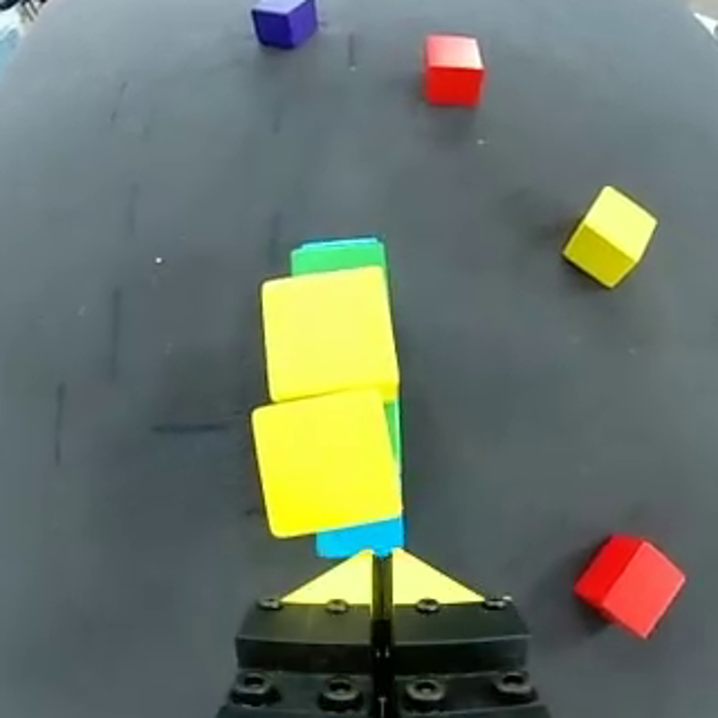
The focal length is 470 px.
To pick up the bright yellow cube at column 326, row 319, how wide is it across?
approx. 1.2 inches
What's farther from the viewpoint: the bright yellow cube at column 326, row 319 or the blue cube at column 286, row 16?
the blue cube
